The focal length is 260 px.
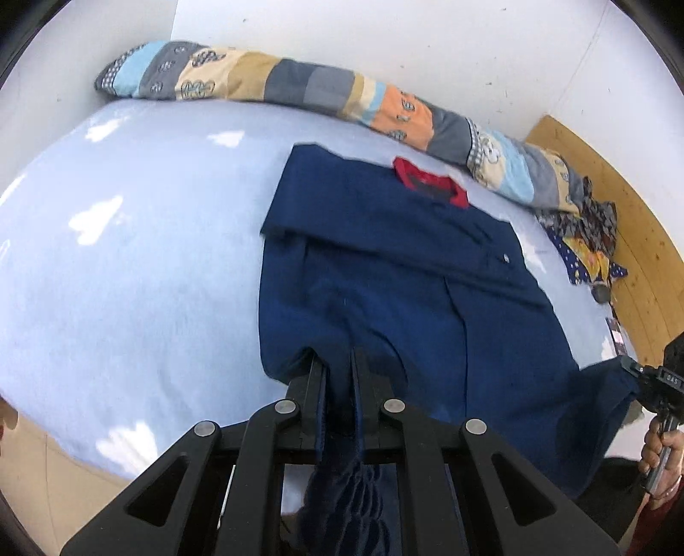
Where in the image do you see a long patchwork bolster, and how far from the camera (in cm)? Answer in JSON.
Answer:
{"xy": [299, 86], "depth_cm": 53.3}

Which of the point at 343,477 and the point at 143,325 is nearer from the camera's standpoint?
the point at 343,477

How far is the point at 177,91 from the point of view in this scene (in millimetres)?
474

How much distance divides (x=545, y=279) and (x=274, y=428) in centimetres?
67.0

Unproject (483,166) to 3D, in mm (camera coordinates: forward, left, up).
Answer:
(656, -438, 368)

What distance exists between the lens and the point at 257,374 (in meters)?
0.213

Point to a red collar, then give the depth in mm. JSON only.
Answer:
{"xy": [431, 182], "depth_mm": 524}

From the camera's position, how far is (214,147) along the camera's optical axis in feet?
1.296

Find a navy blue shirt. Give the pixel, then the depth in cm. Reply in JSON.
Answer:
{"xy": [384, 274], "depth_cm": 31.7}

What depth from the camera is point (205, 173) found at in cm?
34.4

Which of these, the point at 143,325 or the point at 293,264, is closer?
the point at 143,325

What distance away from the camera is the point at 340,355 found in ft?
0.424

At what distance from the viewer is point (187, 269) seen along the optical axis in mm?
247

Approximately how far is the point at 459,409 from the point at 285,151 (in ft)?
1.622

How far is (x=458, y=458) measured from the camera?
6.4 centimetres

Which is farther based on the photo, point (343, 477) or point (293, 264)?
point (293, 264)

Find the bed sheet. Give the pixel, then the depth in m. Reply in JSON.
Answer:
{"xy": [150, 257], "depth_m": 0.239}

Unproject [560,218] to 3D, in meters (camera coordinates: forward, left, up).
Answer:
(0.647, -0.758, 0.234)

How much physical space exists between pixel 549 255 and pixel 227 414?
2.761ft

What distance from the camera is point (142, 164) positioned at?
32.0 centimetres

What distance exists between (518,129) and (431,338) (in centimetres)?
150.0
